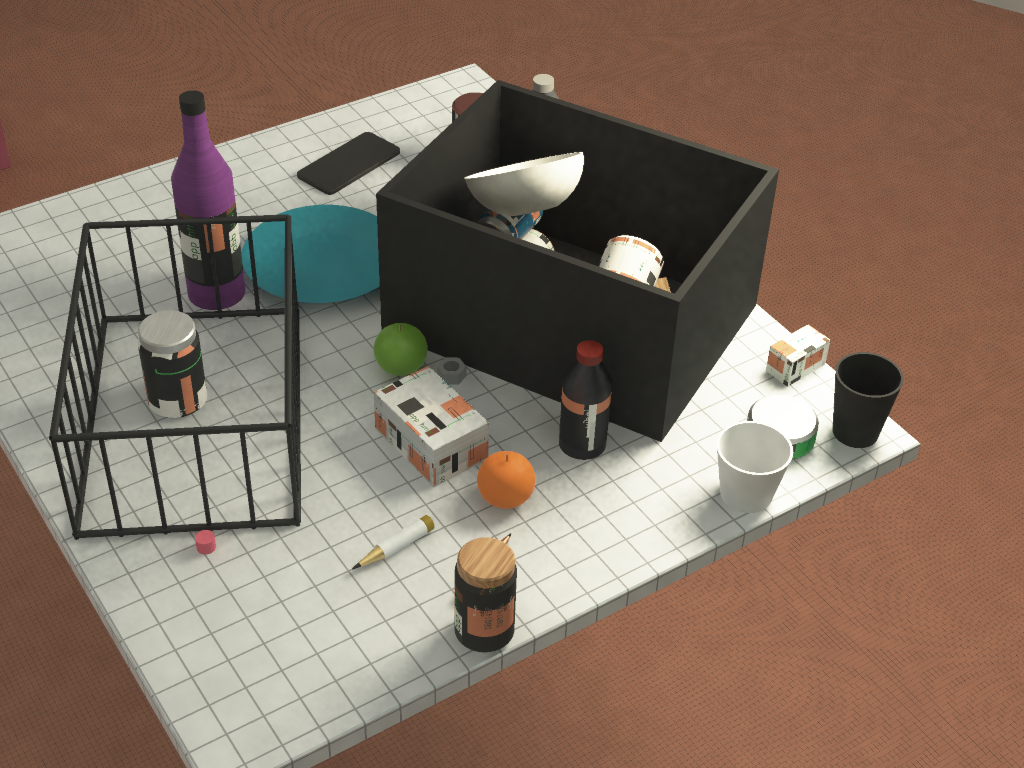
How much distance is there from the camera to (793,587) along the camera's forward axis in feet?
9.522

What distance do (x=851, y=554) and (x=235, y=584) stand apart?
1.568m

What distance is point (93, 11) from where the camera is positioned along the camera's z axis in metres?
4.378

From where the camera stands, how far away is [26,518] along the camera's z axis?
2977 mm

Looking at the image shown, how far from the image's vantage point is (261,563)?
5.713 feet

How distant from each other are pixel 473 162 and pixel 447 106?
1.256ft

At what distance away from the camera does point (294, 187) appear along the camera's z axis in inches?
89.21

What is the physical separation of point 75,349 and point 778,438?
32.23 inches

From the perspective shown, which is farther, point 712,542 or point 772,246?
point 772,246

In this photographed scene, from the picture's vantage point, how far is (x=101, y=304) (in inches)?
79.15

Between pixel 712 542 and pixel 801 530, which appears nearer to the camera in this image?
pixel 712 542

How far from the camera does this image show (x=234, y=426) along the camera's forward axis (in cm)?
167.1

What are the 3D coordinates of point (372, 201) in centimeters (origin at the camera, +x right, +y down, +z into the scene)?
(-20.0, -26.1, 224.6)

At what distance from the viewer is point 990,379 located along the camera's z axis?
334.2cm

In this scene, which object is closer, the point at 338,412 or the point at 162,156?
the point at 338,412

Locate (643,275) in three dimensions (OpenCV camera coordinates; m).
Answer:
(0.162, -0.134, 1.936)

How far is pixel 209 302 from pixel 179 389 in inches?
8.34

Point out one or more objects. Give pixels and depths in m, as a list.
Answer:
- can (788, 420): 1.883 m
- cup (755, 456): 1.841 m
